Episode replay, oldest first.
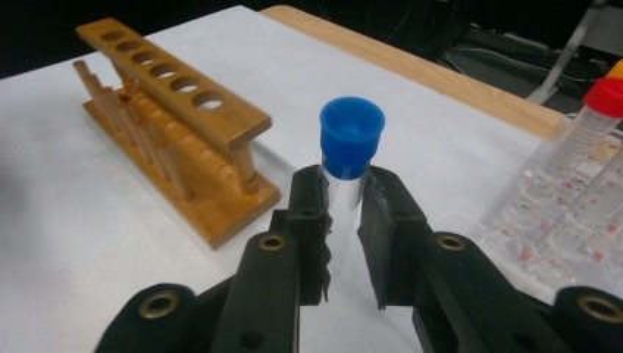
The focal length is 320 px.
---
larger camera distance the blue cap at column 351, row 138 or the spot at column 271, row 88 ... spot at column 271, row 88
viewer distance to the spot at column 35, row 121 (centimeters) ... 34.3
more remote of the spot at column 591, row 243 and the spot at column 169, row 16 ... spot at column 169, row 16
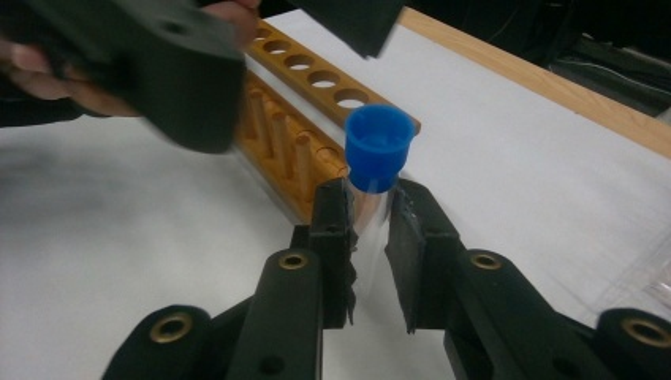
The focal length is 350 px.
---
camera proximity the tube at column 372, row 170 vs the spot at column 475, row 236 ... tube at column 372, row 170
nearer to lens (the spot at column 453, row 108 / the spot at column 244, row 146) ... spot at column 244, row 146
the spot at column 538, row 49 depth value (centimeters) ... 148.6
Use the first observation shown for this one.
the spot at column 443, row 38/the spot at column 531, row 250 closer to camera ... spot at column 531, row 250
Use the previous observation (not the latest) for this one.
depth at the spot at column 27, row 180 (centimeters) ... 28.4
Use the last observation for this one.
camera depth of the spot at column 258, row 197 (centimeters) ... 27.8
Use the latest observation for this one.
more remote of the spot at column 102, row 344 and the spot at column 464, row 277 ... spot at column 102, row 344
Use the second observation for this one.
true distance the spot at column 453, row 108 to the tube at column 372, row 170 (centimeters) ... 32.5
